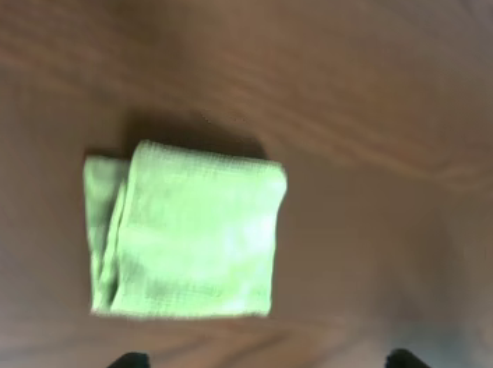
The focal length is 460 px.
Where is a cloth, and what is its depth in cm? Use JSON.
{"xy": [182, 205], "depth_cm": 31.8}
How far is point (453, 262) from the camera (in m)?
0.58
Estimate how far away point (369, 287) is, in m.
0.50
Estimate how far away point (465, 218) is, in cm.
60.4
